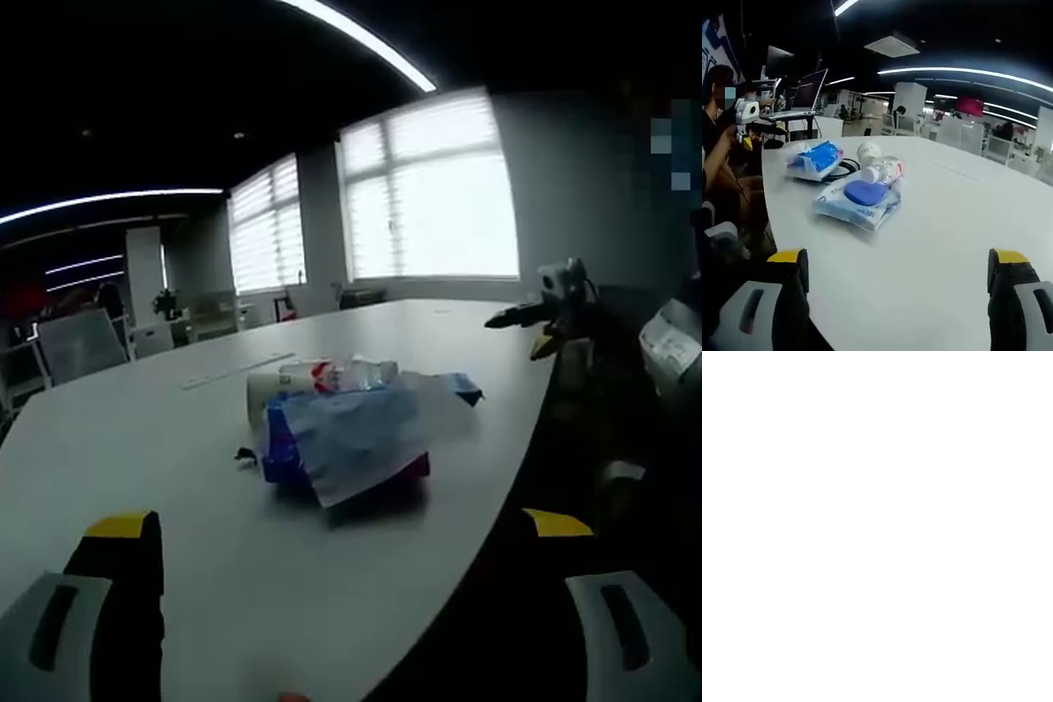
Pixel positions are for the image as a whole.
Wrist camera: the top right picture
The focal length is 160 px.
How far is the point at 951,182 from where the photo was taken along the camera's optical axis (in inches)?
17.53

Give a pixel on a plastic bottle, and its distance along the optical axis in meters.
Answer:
[880,170], 0.326 meters

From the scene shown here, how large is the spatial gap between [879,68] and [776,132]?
493.6 cm

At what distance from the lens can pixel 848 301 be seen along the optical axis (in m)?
0.128

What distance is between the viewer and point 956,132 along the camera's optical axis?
148.6 cm

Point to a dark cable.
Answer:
[840, 172]

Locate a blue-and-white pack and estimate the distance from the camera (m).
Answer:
(814, 159), 0.333 m

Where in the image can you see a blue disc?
(859,201)

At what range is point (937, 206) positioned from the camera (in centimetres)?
31.7

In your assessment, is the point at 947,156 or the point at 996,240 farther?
the point at 947,156

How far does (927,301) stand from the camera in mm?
130

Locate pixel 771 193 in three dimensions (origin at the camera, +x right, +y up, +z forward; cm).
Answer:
(-22.8, -3.5, 29.1)

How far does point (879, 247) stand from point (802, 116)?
79.6 centimetres

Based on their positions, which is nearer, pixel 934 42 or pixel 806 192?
pixel 806 192

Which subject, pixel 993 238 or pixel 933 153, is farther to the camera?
pixel 933 153

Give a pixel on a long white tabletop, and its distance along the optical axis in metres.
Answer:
(956, 222), 0.268 metres

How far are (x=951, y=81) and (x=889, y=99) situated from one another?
2.071m

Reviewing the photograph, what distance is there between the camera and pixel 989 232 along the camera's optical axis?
0.241 m

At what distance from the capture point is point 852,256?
18.6 centimetres

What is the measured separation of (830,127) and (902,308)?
237.2cm

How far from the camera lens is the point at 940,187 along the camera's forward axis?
41.0cm

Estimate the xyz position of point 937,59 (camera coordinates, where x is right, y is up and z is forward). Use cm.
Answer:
(136.9, 286.3, 300.4)
